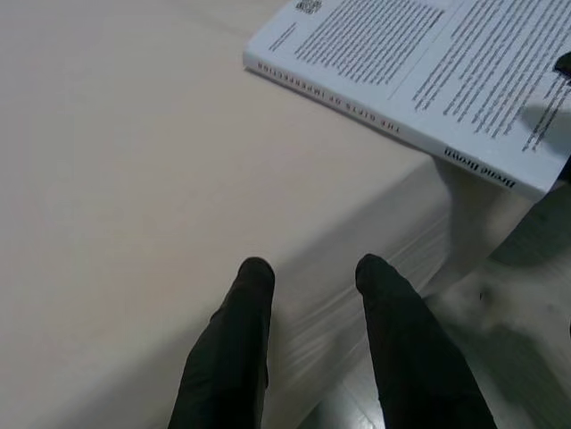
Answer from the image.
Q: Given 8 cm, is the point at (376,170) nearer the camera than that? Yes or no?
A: No.
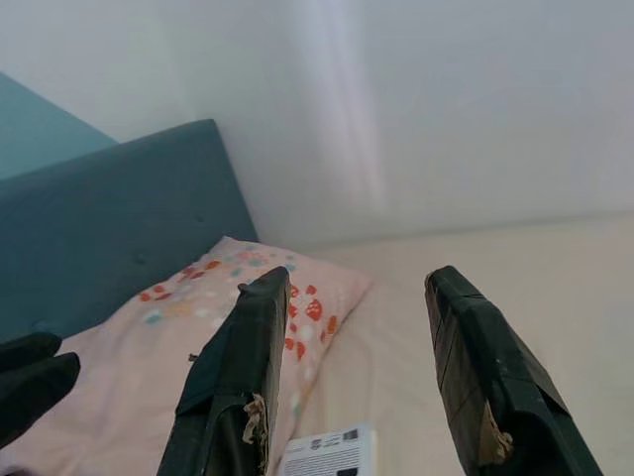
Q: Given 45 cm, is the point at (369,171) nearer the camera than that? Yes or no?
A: No.
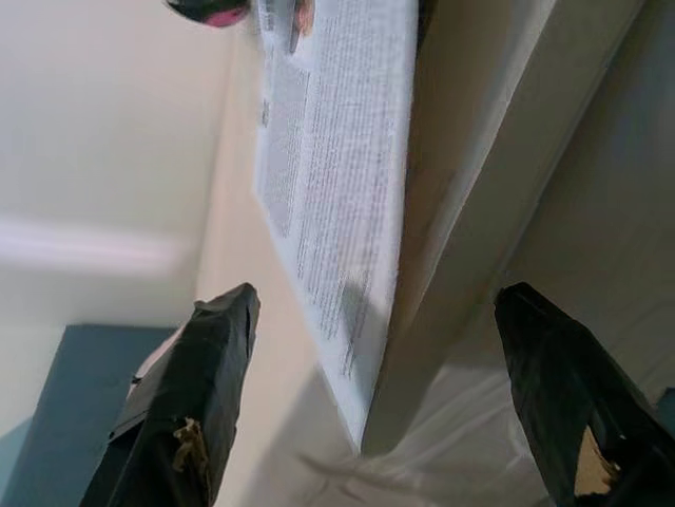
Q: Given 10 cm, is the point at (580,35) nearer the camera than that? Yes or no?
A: Yes.
